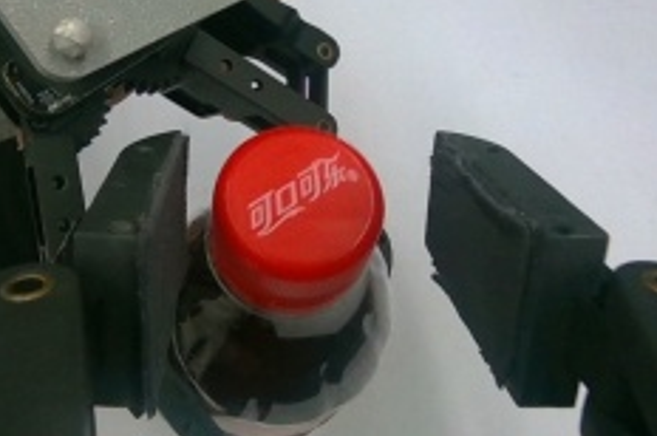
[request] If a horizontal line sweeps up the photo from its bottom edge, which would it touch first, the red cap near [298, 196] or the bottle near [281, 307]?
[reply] the bottle
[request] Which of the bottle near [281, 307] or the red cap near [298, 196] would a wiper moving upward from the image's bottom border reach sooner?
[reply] the bottle
